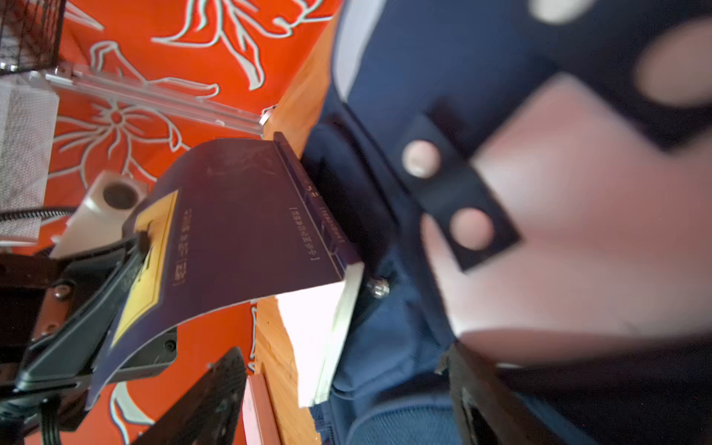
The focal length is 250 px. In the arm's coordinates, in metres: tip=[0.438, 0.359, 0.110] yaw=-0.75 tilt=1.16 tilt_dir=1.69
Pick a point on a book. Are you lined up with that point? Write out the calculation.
Book: at (248, 238)
Where the gripper would land if lowered straight down: (421, 339)
Error right in the image ≈ -0.051 m
Error up in the image ≈ 0.045 m
Image right, in the arm's axes = (cos(yaw), sin(yaw)) = (cos(-0.75), sin(-0.75)) = (0.732, -0.682)
Image up, in the arm's axes = (-sin(yaw), cos(yaw)) = (0.682, 0.732)
Move = error right × image right + error up × image up = -0.051 × (0.732, -0.682) + 0.045 × (0.682, 0.732) = (-0.007, 0.068) m
New position = tip + move = (0.438, 0.359) + (-0.007, 0.068) = (0.431, 0.427) m
Length of the move = √((-0.007)² + 0.068²) = 0.068 m
Lined up (within 0.02 m)? 0.068 ≥ 0.02, so no
